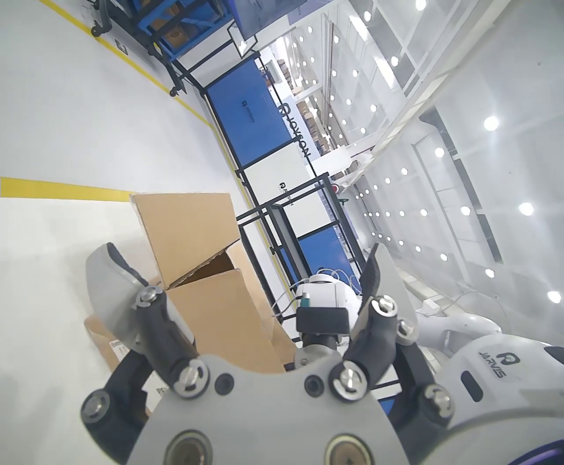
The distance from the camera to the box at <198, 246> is 34.0 cm.
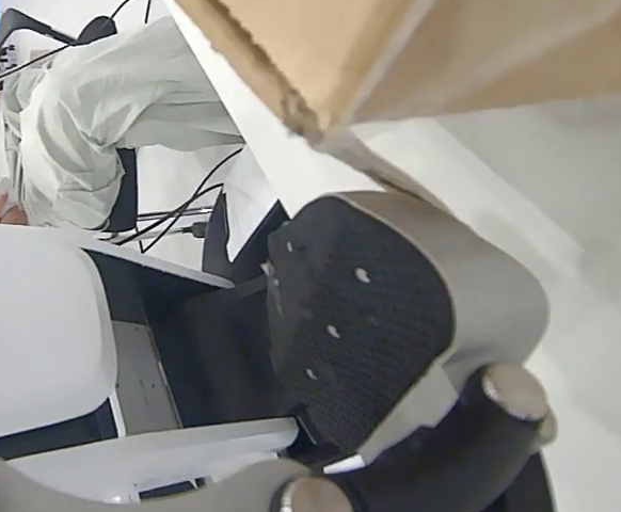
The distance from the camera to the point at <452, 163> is 23.4 cm.
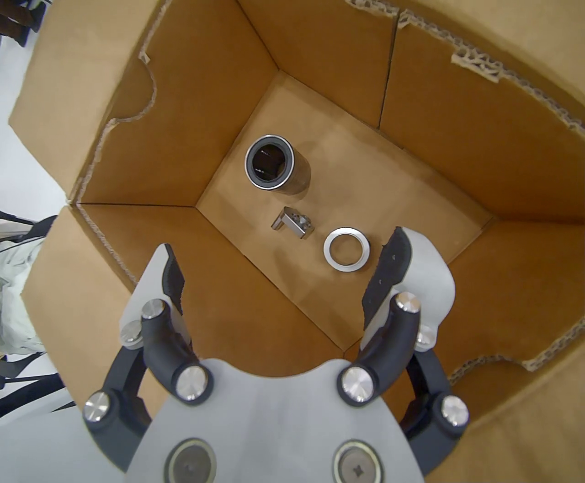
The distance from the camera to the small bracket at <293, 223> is 25.3 cm.
